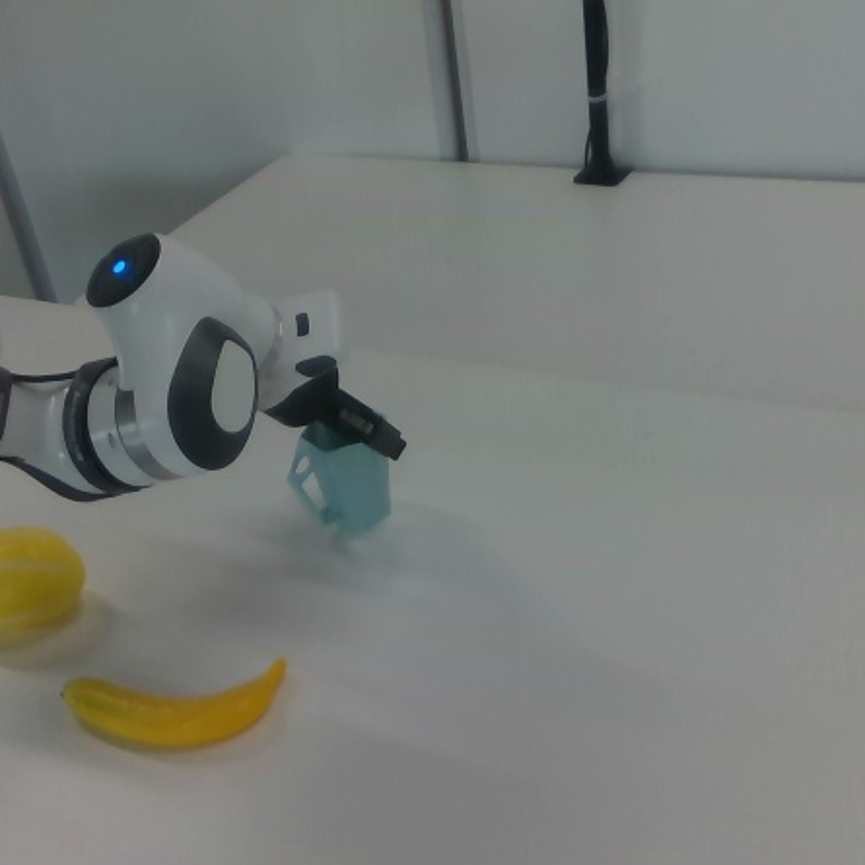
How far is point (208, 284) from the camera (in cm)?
88.3
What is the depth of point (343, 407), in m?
1.03
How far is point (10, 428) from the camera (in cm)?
83.9
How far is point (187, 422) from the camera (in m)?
0.84
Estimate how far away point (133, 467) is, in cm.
86.5
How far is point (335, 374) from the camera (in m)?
1.02
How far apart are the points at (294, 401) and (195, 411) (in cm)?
16.3
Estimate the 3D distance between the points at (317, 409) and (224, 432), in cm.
16.8
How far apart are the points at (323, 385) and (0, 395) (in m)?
0.27
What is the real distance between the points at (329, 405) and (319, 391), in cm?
1.9
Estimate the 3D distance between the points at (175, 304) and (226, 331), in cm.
4.5
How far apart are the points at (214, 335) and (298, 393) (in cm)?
13.7
